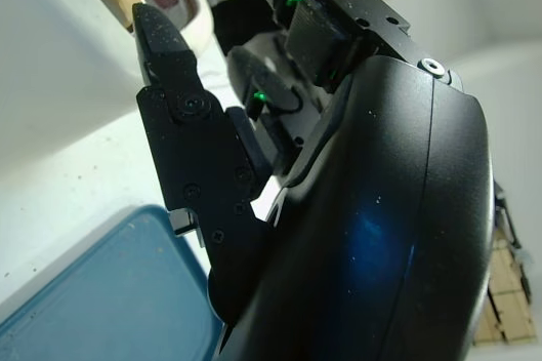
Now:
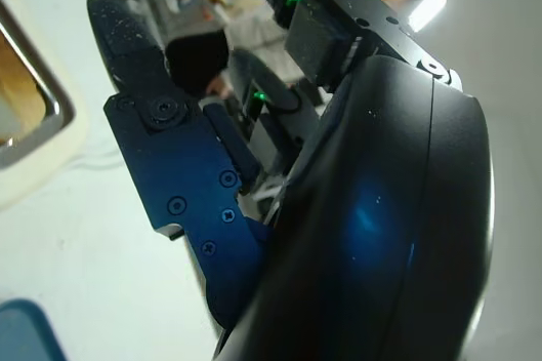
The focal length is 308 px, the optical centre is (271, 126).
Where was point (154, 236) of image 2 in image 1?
hidden
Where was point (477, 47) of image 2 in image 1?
out of view
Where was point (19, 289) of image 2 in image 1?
[148, 197]
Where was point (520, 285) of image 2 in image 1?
out of view
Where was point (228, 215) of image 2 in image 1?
on the gripper
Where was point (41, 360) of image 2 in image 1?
[174, 260]
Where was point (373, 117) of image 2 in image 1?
on the gripper
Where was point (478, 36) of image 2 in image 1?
out of view
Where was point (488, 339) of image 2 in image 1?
out of view
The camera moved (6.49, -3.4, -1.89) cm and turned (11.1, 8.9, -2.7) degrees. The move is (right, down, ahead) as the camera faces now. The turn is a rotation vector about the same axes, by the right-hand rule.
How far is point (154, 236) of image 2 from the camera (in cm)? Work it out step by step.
Match in image 1: hidden, so can't triangulate
Depth by eye ≈ 49.8 cm
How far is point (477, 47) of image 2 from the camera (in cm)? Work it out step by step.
Match in image 1: out of view, so can't triangulate
Depth by eye ≈ 307.8 cm
